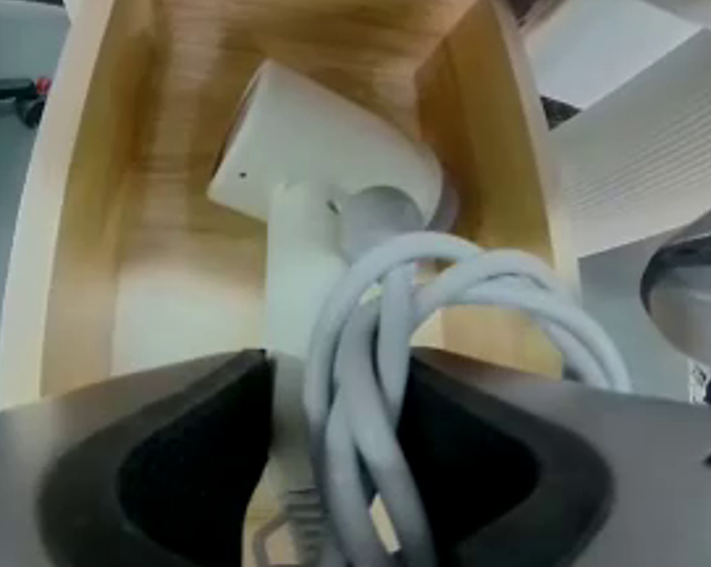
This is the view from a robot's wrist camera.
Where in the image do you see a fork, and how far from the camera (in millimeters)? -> I can't tell, because I don't see any fork.
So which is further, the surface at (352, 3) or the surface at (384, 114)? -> Probably the surface at (384, 114).
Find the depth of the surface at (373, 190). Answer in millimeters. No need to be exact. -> Somewhere near 119 millimeters.
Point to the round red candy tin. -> I'd need a view that shows the round red candy tin, and this one doesn't.
